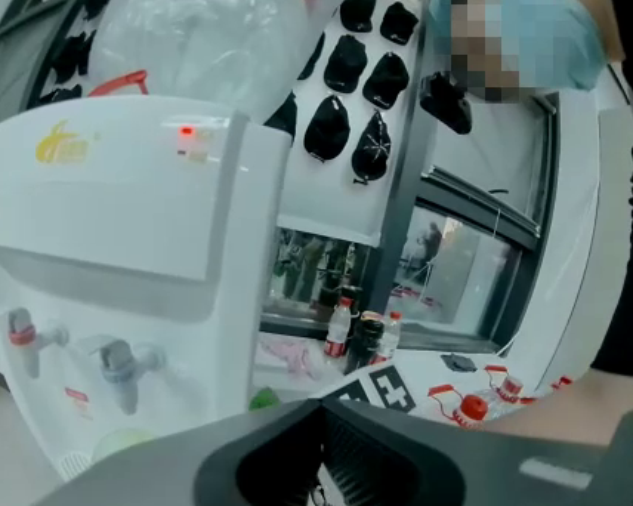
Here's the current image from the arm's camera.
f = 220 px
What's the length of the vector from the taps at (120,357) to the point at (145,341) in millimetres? I'd say 43 millimeters.
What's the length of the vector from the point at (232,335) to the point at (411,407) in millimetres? I'd say 183 millimeters.
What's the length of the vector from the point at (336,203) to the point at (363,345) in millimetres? I'd say 500 millimeters.
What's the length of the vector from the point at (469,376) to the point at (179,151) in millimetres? I'd say 1075 millimeters.
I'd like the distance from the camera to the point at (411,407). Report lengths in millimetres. Close to 175 millimeters.
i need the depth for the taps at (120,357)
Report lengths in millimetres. 103 millimeters or so.
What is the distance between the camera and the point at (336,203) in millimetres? Estimated at 811 millimeters.
